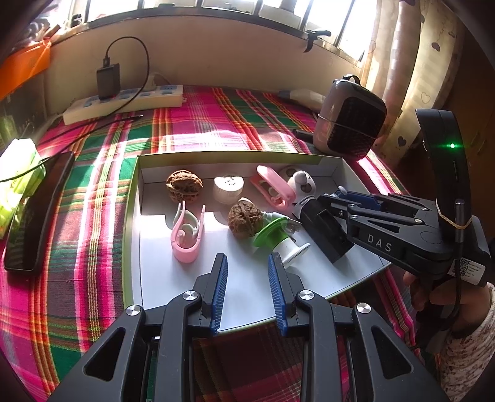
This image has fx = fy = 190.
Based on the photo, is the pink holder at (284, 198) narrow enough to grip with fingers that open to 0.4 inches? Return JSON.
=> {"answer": false}
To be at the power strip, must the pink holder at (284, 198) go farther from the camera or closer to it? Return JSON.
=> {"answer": "farther"}
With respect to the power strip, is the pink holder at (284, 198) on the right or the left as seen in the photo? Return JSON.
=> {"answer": "right"}
